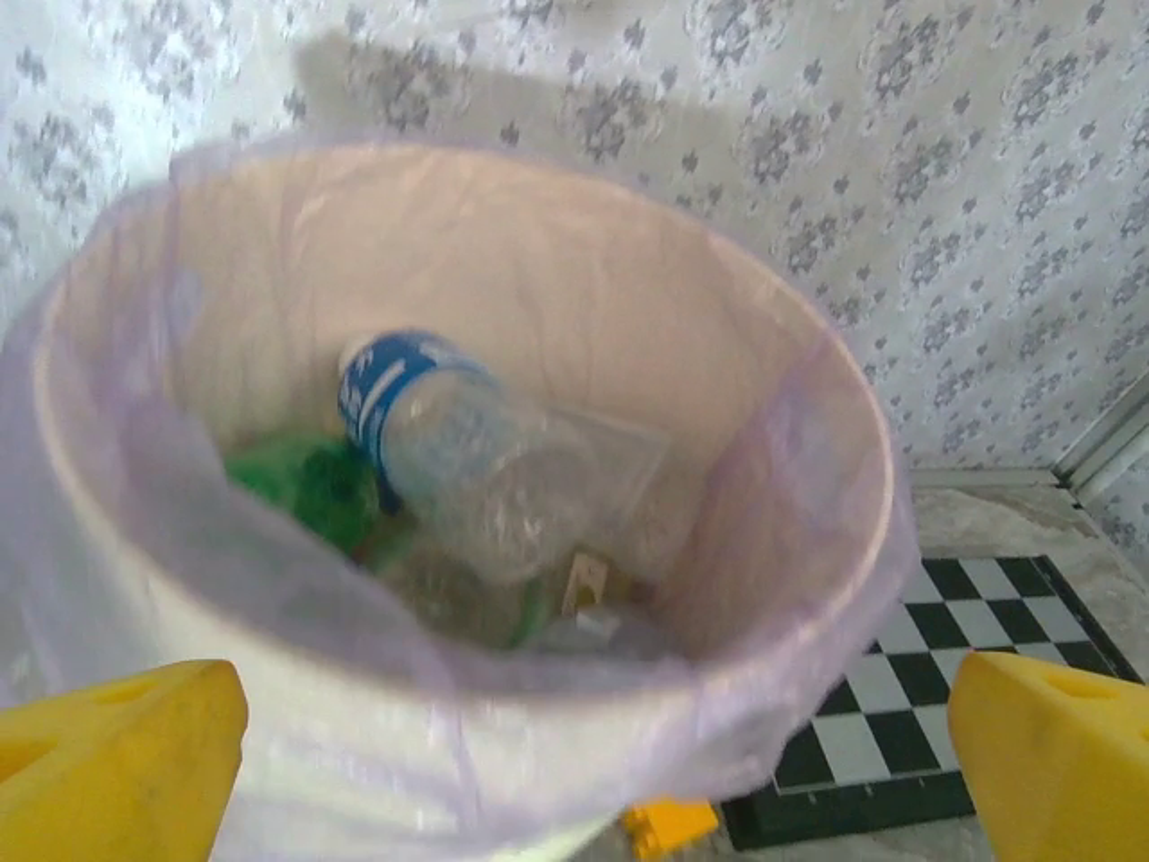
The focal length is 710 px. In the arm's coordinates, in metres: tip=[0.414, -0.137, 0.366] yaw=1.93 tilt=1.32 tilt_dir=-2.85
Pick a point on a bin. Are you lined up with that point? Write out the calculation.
Bin: pixel (212, 297)
Where the gripper would land if lowered vertically: (527, 822)
Gap right in the image: about -0.130 m
Gap up in the image: about 0.190 m
Image right, in the arm's axes = (cos(yaw), sin(yaw)) = (cos(1.93), sin(1.93)) = (-0.352, 0.936)
Image up, in the arm's axes = (-sin(yaw), cos(yaw)) = (-0.936, -0.352)
Move = gap right * image right + gap up * image up = -0.130 * (-0.352, 0.936) + 0.190 * (-0.936, -0.352) = (-0.132, -0.189) m
New position = tip + move = (0.414, -0.137) + (-0.132, -0.189) = (0.282, -0.326) m
Length of the move = sqrt((-0.132)^2 + (-0.189)^2) = 0.231 m
Lined up (within 0.02 m)? 0.231 >= 0.02, so no
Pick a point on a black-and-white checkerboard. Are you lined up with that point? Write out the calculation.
Black-and-white checkerboard: pixel (871, 764)
Where the gripper would land if lowered vertically: (527, 822)
Gap right in the image: about 0.258 m
Gap up in the image: about 0.149 m
Image right, in the arm's axes = (cos(yaw), sin(yaw)) = (cos(1.93), sin(1.93)) = (-0.352, 0.936)
Image up, in the arm's axes = (-sin(yaw), cos(yaw)) = (-0.936, -0.352)
Move = gap right * image right + gap up * image up = 0.258 * (-0.352, 0.936) + 0.149 * (-0.936, -0.352) = (-0.230, 0.189) m
New position = tip + move = (0.414, -0.137) + (-0.230, 0.189) = (0.184, 0.052) m
Length of the move = sqrt((-0.230)^2 + 0.189^2) = 0.298 m
Lined up (within 0.02 m)? 0.298 >= 0.02, so no
